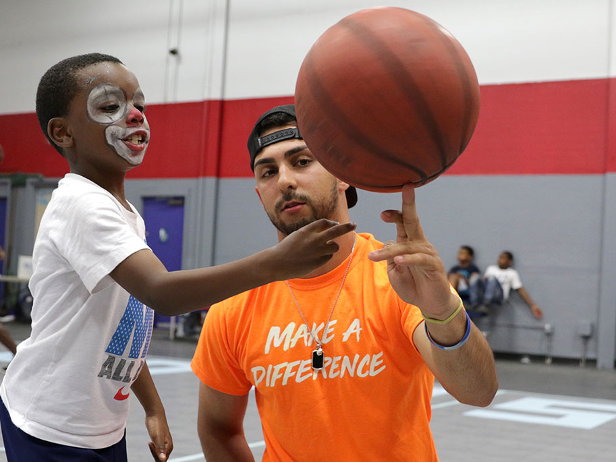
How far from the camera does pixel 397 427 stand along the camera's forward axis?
1.75 meters

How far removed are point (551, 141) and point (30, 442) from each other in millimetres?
9888

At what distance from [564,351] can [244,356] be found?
9183 mm

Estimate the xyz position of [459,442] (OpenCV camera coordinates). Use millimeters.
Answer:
(968, 1358, 4671)

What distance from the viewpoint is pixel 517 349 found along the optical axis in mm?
10489

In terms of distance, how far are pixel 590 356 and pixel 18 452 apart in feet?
31.4

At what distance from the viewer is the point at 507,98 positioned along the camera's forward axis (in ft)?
35.3

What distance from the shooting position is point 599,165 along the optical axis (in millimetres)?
10195

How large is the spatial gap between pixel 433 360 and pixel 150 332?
769mm

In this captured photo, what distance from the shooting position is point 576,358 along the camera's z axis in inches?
398

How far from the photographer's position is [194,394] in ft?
19.9

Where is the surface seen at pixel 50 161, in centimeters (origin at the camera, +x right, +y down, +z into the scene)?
(-520, -140, 1444)

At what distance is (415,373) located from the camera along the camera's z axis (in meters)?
1.79

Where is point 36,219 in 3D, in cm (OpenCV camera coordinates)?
(-547, -23, 1438)

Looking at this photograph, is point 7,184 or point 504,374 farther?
point 7,184

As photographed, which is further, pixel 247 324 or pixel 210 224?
pixel 210 224

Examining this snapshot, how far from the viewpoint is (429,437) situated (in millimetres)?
1794

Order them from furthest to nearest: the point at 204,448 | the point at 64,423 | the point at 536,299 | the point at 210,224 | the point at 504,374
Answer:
the point at 210,224 → the point at 536,299 → the point at 504,374 → the point at 204,448 → the point at 64,423

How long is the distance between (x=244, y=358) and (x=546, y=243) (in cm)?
923

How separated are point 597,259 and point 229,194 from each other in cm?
603

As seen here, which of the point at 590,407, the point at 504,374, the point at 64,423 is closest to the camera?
the point at 64,423

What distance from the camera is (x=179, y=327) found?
12.1 m

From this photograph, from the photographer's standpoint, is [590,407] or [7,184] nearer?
[590,407]
